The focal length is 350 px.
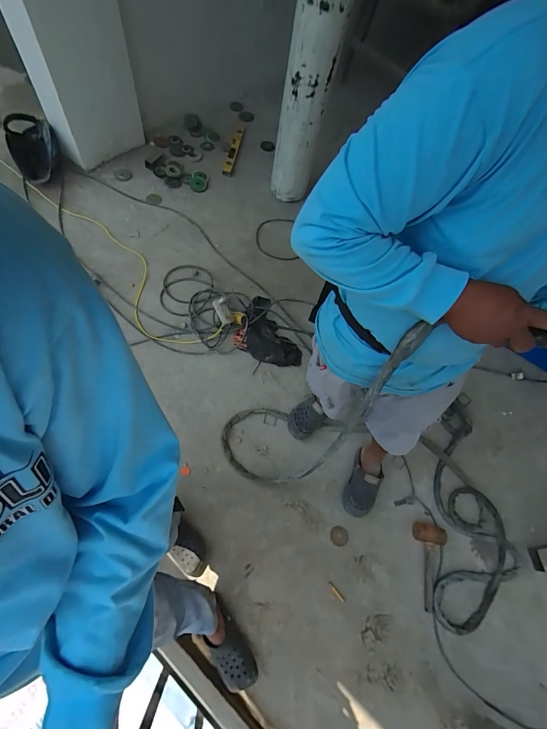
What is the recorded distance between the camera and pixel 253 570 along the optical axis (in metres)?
1.22

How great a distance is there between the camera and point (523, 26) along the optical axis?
0.33 meters

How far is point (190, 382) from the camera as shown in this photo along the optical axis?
57.96 inches

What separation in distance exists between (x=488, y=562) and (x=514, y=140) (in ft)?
4.77

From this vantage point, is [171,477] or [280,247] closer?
[171,477]

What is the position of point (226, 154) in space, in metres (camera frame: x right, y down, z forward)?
(-0.314, -1.369, 2.232)

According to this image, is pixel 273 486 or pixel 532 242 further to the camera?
pixel 273 486

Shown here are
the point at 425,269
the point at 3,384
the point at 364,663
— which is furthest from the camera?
the point at 364,663

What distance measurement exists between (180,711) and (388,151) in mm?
1255

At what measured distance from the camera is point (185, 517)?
4.096 ft

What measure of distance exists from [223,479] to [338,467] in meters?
0.46

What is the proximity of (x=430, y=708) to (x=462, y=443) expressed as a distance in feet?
2.99

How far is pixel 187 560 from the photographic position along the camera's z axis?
1.16 m

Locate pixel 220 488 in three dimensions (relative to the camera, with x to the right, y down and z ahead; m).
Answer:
(-0.211, 0.477, 1.334)

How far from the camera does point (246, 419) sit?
1.45 m

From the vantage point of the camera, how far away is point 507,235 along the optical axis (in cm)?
45.4

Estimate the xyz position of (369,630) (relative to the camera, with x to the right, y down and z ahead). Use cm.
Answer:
(31.6, 89.2, 119.6)

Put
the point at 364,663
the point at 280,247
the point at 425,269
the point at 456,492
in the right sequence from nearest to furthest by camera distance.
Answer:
the point at 425,269
the point at 364,663
the point at 456,492
the point at 280,247

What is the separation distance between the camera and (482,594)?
128.1 centimetres

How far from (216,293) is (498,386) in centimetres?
137.2

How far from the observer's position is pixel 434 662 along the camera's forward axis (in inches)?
46.79

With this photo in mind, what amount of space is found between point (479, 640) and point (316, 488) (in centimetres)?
71.1

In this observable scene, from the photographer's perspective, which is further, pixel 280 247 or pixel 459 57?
pixel 280 247
